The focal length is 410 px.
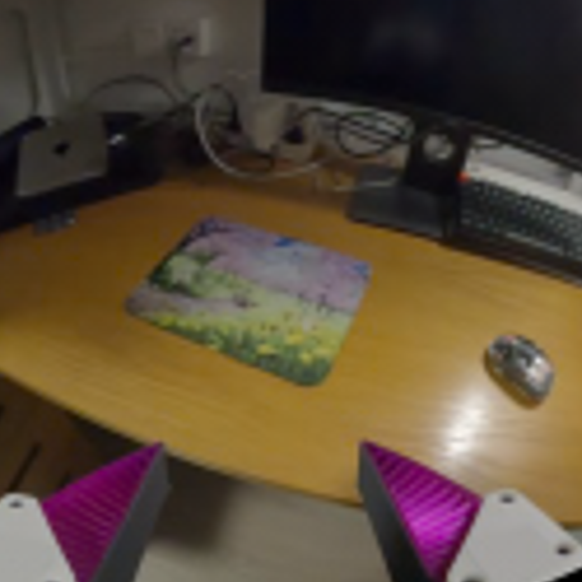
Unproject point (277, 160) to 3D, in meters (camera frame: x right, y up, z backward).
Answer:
(-0.025, 0.252, -0.760)

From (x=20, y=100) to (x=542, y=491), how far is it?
1277 millimetres

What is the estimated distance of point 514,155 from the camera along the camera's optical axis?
740 mm

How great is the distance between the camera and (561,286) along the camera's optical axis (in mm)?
564

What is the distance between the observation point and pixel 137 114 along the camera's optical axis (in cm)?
86.3

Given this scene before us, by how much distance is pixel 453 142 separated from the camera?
609 mm

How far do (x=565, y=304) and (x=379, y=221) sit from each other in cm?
33.5

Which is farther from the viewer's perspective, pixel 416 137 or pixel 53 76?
pixel 53 76

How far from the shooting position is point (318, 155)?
777 mm

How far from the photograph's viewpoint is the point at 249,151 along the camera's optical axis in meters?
0.78

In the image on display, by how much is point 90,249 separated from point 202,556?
89.5 cm

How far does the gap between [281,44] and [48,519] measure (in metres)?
0.57

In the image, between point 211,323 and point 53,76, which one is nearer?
point 211,323

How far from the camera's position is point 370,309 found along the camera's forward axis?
508 millimetres

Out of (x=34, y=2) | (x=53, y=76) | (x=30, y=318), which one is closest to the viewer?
(x=30, y=318)

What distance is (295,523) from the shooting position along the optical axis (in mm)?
1031

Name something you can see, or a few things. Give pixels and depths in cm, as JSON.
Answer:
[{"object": "small grey mouse", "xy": [519, 365], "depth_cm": 42.1}, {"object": "wooden desk", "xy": [72, 300], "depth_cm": 48.5}, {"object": "keyboard", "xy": [533, 221], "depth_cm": 57.7}, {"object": "large dark monitor", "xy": [444, 20], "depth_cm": 40.6}, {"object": "colourful mouse mat", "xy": [253, 295], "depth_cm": 50.8}]

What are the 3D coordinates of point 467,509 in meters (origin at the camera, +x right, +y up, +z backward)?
(0.053, -0.063, -0.098)
